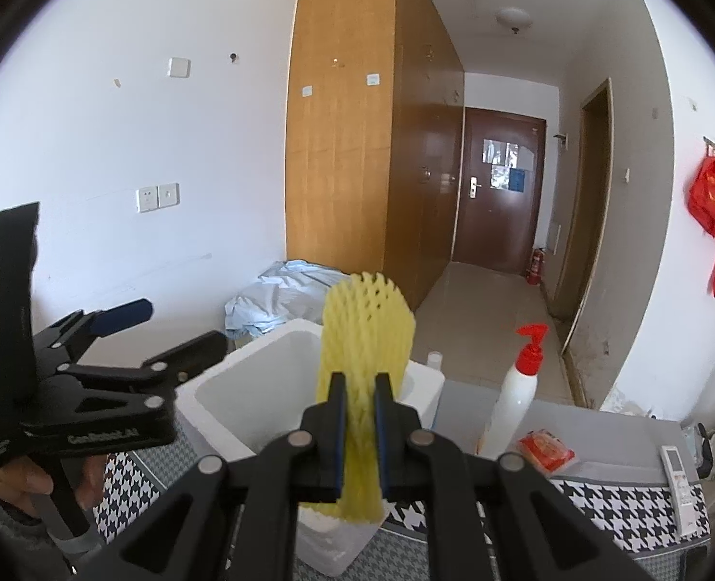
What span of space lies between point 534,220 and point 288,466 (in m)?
3.830

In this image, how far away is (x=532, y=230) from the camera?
3.133 metres

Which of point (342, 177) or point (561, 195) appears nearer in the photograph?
point (342, 177)

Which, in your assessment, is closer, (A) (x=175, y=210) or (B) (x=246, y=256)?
(A) (x=175, y=210)

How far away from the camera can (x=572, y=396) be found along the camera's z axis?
135.7cm

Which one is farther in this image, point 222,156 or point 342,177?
point 342,177

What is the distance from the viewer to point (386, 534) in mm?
230

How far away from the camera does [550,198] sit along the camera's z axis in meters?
2.895

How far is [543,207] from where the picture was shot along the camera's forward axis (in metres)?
2.973

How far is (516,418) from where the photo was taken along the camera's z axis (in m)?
0.264

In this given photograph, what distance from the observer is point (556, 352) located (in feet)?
5.933

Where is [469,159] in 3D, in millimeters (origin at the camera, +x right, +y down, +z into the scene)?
(1366, -1625, 3205)

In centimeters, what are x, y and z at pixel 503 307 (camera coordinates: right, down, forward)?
(134.8, 14.6, 249.4)

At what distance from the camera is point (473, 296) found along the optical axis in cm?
271.2

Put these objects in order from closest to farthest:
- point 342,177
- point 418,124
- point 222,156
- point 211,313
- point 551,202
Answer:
point 222,156
point 211,313
point 342,177
point 418,124
point 551,202

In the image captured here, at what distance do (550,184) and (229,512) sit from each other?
387.8cm

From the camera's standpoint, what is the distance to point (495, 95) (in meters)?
2.745

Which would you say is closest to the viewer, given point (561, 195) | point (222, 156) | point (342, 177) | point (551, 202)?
point (222, 156)

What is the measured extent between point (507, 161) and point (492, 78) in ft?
3.696

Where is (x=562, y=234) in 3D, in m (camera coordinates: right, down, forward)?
(2.006, -0.576, 2.346)

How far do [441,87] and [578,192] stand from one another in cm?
143.3

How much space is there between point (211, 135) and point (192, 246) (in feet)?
1.560

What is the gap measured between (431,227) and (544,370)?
1.372 metres
